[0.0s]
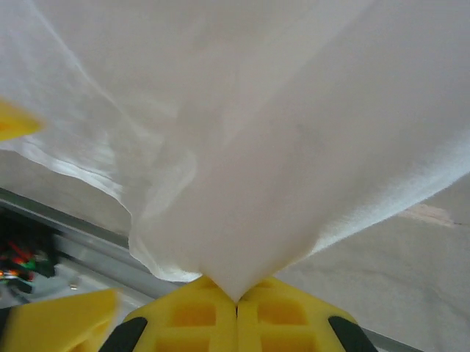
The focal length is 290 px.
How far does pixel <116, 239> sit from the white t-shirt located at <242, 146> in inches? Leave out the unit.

6.5

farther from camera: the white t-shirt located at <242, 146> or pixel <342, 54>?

white t-shirt located at <242, 146>

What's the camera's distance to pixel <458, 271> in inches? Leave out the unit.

6.1

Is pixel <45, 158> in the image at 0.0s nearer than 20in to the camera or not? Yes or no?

yes

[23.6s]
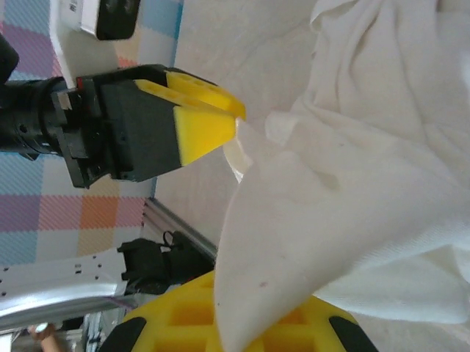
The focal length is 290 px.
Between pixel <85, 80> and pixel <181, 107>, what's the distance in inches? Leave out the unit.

2.3

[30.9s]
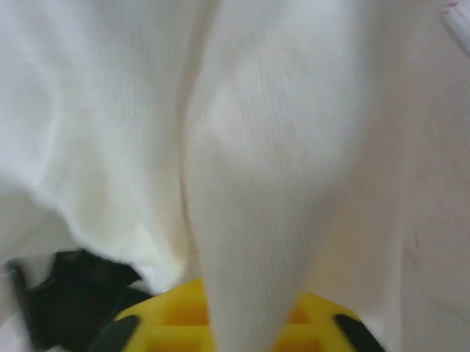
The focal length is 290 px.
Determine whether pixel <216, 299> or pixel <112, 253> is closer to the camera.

pixel <216, 299>

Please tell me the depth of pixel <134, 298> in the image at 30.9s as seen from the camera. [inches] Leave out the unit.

6.3

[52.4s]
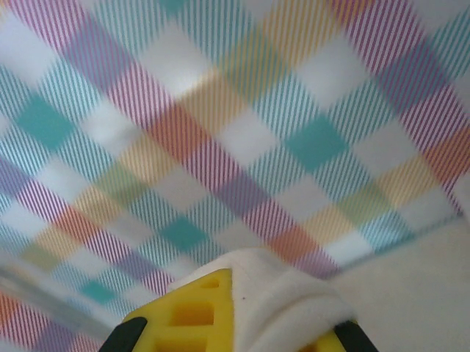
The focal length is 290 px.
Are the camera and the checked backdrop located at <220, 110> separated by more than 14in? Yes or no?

yes

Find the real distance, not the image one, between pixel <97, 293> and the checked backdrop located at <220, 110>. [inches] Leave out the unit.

24.8

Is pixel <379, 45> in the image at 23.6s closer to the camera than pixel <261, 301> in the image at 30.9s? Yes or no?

no

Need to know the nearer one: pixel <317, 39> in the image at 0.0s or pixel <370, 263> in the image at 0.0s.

pixel <317, 39> in the image at 0.0s

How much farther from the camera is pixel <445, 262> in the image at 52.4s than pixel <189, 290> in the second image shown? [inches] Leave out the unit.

17.2

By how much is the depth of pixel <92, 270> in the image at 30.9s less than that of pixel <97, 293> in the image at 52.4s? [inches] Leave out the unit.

24.7

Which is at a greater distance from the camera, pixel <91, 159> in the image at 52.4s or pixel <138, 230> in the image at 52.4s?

pixel <138, 230> in the image at 52.4s

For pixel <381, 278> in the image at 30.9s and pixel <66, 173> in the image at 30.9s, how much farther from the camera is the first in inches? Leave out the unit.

2.2

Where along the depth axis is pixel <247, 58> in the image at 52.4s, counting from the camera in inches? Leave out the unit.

17.4

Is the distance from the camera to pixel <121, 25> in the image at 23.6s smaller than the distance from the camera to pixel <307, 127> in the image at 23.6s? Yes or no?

yes

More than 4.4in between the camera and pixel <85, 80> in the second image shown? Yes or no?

yes

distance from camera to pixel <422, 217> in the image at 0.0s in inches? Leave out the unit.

6.0

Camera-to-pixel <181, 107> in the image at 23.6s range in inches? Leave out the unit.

6.0

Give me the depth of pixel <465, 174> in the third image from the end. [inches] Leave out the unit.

7.5

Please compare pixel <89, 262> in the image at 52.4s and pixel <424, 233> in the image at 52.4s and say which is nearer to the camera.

pixel <424, 233> in the image at 52.4s

